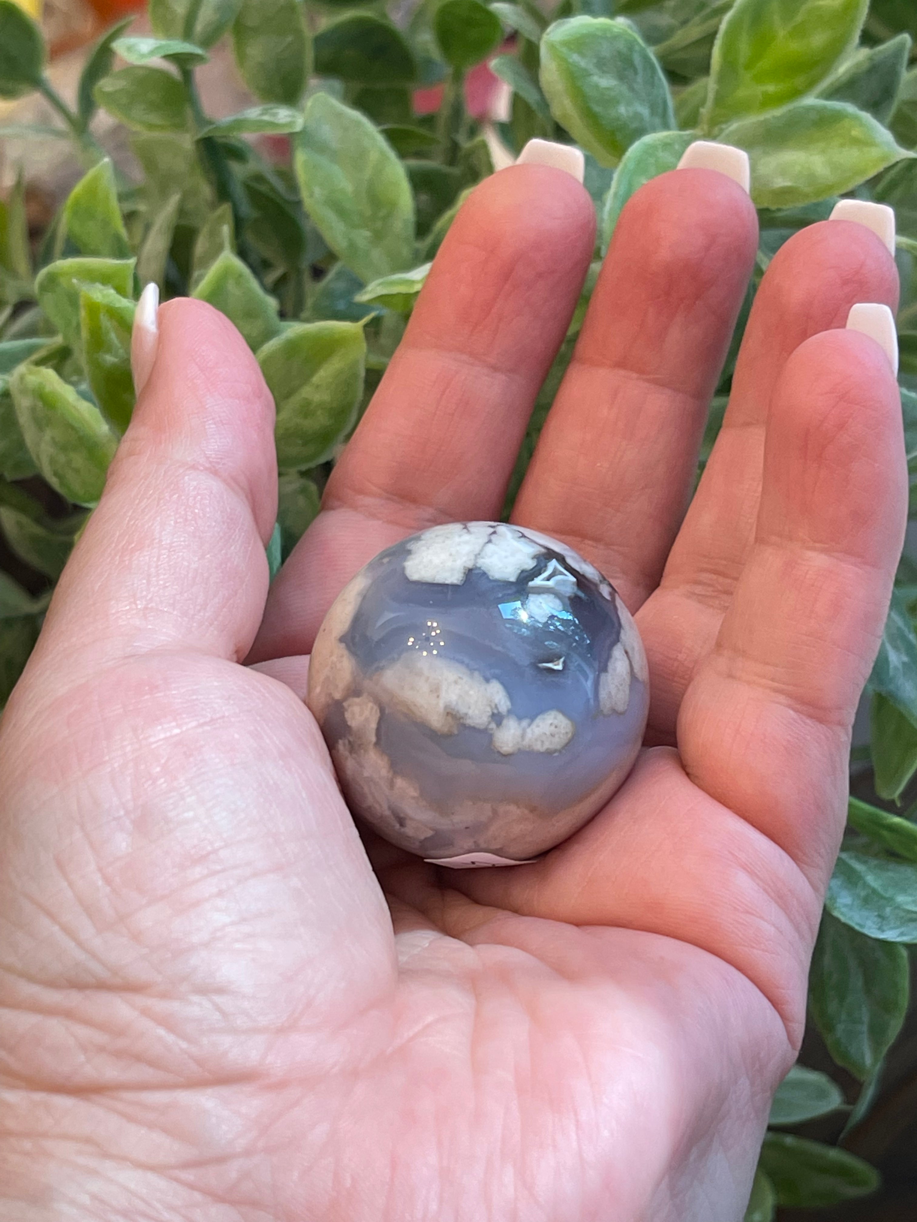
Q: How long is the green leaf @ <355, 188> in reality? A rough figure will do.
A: 1 inch
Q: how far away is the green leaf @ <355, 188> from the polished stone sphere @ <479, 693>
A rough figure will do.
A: 3 inches
